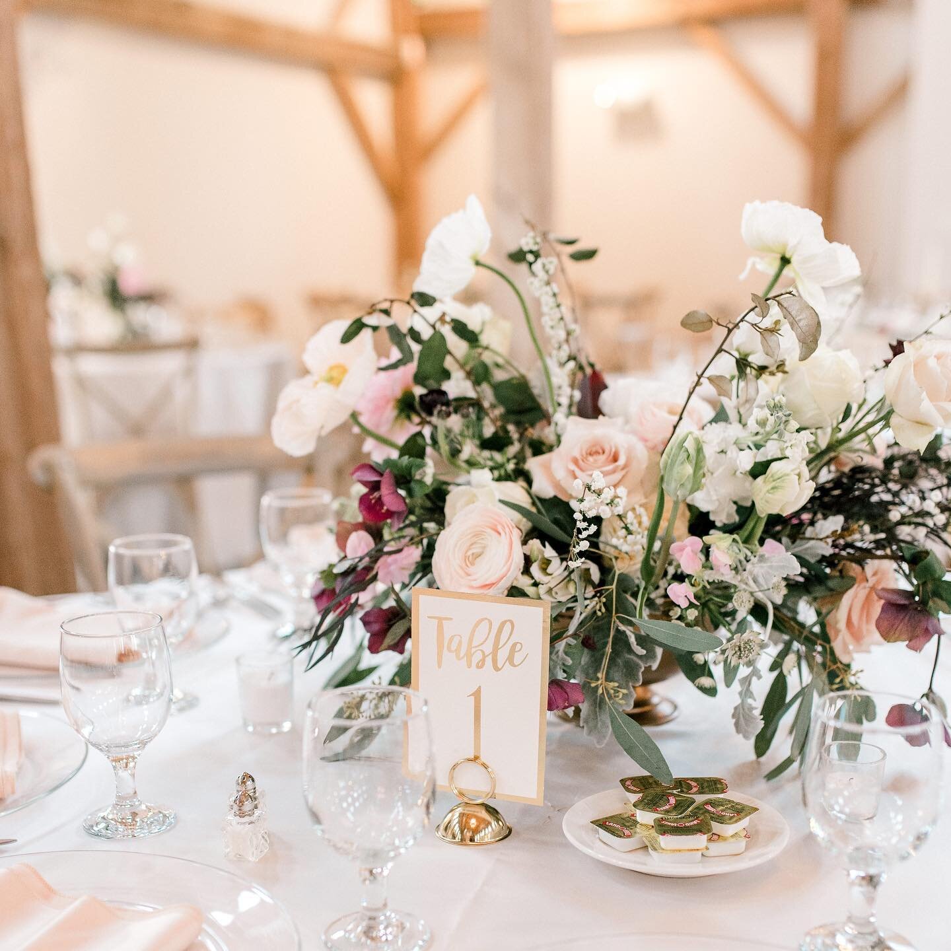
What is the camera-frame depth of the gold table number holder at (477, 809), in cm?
86.5
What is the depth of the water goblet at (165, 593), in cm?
118.0
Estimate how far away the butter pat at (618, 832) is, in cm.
80.5
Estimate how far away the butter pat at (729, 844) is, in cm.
79.0
